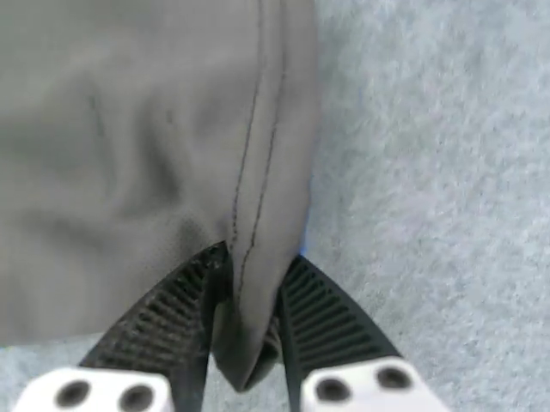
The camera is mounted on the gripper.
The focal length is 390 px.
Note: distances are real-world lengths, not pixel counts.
Q1. Measure how far pixel <434, 117> and pixel <381, 237> are from each other. No need to be exact.
A1. 3 inches.

Q2. If you measured from the camera, would pixel <25, 260> or pixel <332, 191> be closer?
A2. Pixel <25, 260>.

Q3. Say which is nearer to the lens: pixel <490, 27> or pixel <461, 314>.
A3. Pixel <490, 27>.

Q4. Less than 12 inches between the lens and pixel <434, 117>? True or false?
A4. True.

Q5. camera to pixel <443, 106> distance pls
No need to be exact.
A5. 8 inches.

Q6. What depth would a depth sensor at the camera report for pixel <381, 237>? No need to be exact.
A6. 8 inches.

Q7. how far is pixel <25, 260> from pixel <332, 191> in real life
No need to be exact.
A7. 6 inches.

